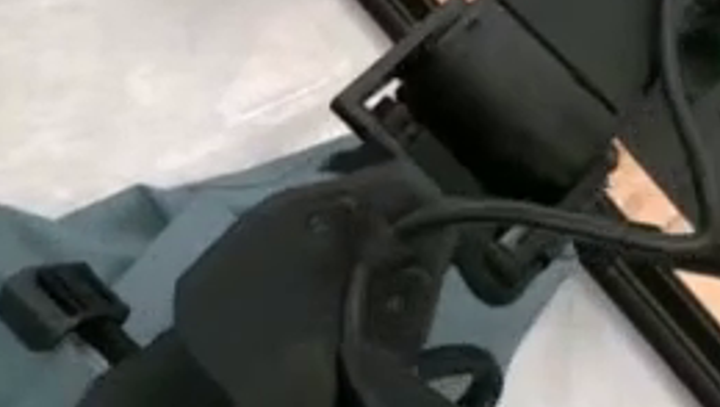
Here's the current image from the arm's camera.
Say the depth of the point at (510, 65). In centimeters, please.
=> The camera is separated from the point at (510, 65) by 28.9 cm.
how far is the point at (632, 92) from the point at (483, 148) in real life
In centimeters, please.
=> Between the point at (483, 148) and the point at (632, 92), the distance is 5.3 cm.
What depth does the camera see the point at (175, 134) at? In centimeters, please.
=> The depth of the point at (175, 134) is 57.2 cm.
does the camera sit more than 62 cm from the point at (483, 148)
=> No.
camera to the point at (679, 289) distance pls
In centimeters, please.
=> The z-distance from the camera to the point at (679, 289) is 77.2 cm.
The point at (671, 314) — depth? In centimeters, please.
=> The distance between the lens and the point at (671, 314) is 76.0 cm.
